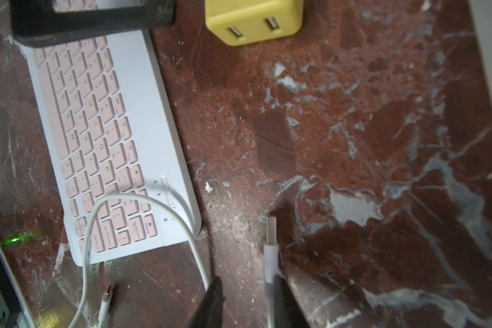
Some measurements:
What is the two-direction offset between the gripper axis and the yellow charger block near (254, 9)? right 0.1 in, then up 4.1 in
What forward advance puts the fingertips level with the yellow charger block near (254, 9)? 1.5 in
